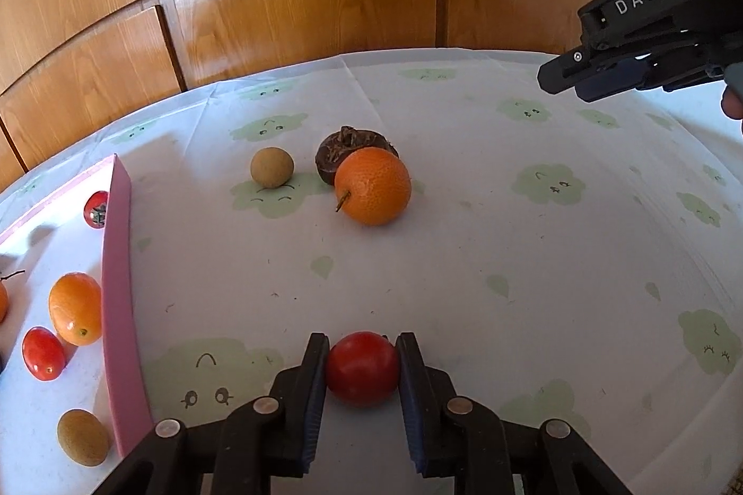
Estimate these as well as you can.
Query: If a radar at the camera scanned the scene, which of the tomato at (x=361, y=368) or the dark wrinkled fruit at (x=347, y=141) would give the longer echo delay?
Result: the dark wrinkled fruit
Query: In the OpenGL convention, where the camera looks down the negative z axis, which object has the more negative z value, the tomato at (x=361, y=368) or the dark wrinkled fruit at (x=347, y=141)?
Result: the dark wrinkled fruit
